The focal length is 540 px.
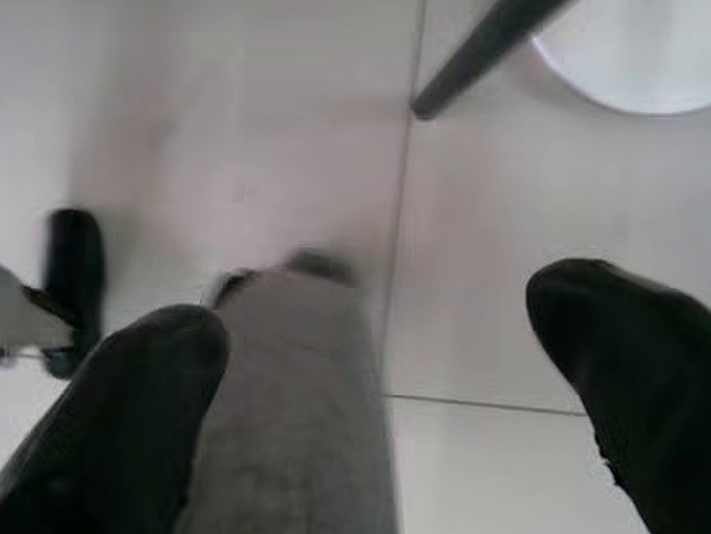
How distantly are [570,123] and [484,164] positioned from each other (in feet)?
0.34

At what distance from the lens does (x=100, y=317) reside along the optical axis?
556 millimetres

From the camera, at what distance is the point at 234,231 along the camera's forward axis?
56.9 cm

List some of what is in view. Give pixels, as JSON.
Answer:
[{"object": "slanting black support leg", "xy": [518, 19]}]

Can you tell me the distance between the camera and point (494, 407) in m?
0.63

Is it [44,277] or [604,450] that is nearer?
[604,450]

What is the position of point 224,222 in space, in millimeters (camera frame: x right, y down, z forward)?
(-142, -48, 568)

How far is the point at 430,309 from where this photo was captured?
603 millimetres

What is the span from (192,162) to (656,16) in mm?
493

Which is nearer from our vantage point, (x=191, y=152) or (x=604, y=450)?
(x=604, y=450)

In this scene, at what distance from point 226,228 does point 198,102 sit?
13.6 centimetres

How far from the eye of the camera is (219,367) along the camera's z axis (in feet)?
0.32

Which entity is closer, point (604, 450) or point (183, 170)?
point (604, 450)

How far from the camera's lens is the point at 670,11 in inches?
21.44

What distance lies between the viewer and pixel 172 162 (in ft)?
1.82

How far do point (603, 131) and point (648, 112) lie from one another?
0.151ft

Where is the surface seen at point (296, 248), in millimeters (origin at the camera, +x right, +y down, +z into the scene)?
(-66, -20, 579)

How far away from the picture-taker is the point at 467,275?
23.89 inches
